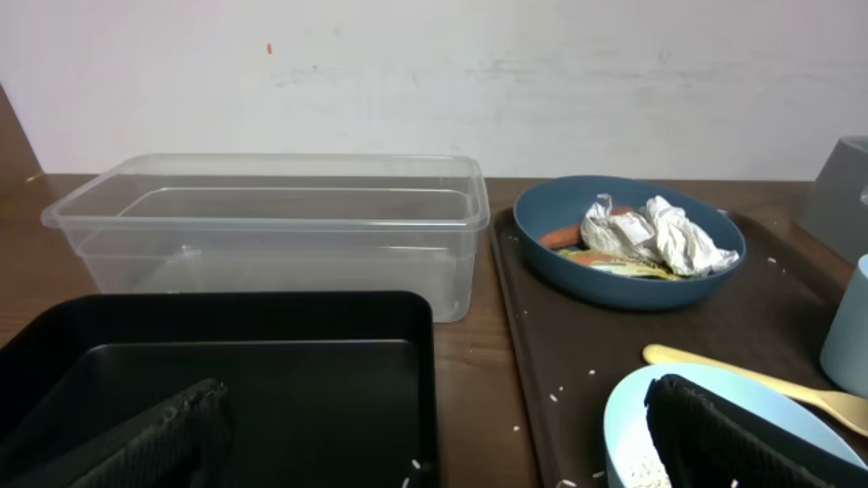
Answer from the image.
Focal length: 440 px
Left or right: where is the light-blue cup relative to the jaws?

right

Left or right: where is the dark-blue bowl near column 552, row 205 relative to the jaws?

right

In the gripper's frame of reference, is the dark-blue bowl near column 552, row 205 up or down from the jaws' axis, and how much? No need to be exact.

down by 10 centimetres

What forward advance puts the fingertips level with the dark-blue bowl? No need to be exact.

38 centimetres

